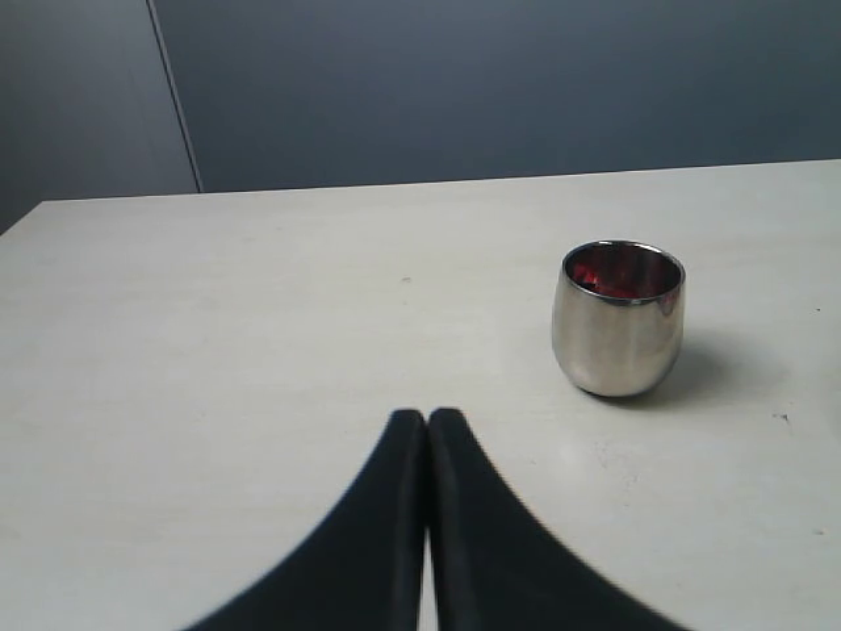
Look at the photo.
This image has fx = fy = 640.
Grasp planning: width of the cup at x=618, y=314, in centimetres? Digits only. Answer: 7
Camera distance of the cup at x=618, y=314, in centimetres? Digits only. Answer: 37
